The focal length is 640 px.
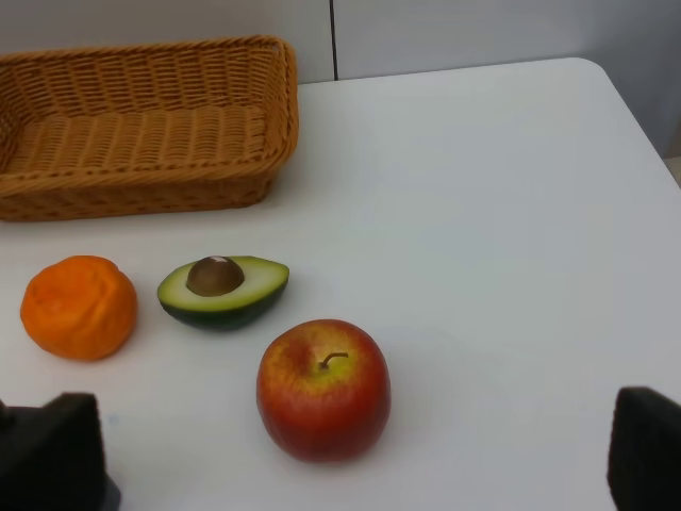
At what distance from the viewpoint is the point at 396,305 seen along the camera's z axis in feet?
1.53

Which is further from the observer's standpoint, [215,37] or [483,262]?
[215,37]

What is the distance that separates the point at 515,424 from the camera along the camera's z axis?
39.9cm

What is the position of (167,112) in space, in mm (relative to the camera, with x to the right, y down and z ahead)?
(-172, -147, 640)

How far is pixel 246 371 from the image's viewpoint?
435mm

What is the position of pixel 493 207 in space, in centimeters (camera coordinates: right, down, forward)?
(12.7, -4.5, 53.5)

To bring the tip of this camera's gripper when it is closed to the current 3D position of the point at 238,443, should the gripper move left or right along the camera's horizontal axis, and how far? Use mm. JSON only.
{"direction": "left", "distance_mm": 68}

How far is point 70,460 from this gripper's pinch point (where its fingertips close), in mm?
51

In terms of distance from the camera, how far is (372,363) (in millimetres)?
363

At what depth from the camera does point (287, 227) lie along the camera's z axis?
529 millimetres

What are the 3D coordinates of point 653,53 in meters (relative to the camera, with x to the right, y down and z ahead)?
(0.337, -0.223, 0.697)

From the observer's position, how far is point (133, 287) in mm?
458

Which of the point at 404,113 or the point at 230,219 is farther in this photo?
the point at 404,113

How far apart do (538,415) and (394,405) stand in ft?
0.29

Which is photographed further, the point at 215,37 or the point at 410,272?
the point at 215,37

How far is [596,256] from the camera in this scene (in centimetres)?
49.2

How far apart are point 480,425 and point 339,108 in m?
0.36

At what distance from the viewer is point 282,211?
543mm

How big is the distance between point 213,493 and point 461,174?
1.102 ft

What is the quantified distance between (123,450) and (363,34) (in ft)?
1.47

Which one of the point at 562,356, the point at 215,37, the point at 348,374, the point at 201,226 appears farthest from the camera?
the point at 215,37

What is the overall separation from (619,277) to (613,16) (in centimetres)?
32.7

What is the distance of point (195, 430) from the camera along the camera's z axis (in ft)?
1.33

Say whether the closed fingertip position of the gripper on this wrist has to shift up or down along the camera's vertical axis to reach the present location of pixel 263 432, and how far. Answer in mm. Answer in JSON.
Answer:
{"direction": "down", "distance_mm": 77}

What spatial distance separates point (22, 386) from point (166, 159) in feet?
0.79

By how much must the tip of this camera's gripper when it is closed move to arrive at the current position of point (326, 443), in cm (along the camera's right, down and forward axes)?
(-1.3, 6.7, 22.6)

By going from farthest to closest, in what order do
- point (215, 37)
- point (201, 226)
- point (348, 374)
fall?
point (215, 37)
point (201, 226)
point (348, 374)
